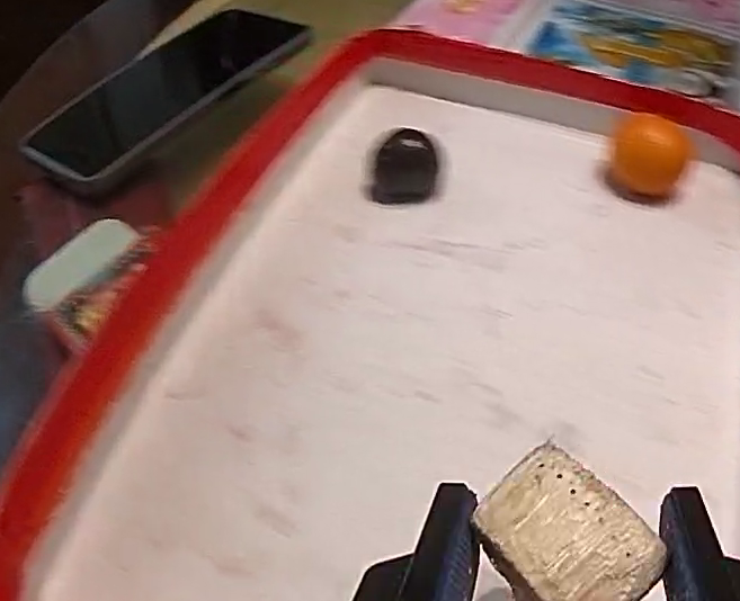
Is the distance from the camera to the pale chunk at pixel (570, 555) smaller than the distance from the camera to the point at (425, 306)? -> yes
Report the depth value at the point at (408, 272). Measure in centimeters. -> Estimated at 24.9 cm.
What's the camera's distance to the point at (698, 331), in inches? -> Approximately 8.9 in.
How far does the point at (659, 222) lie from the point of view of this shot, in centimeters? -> I'd estimate 26.4 cm.
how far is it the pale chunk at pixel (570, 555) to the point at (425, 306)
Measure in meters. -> It's about 0.147 m.
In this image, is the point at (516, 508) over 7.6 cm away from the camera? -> yes
